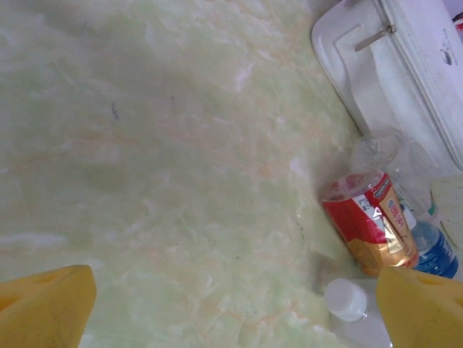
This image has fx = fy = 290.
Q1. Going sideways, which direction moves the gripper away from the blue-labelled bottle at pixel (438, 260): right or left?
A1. Left

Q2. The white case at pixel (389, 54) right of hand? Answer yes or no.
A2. Yes

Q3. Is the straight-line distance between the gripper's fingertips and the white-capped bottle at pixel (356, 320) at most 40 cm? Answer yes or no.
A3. Yes

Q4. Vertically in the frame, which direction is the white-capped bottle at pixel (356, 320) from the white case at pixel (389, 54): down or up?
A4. Down

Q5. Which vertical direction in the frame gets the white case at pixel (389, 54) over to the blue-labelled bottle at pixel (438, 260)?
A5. Down

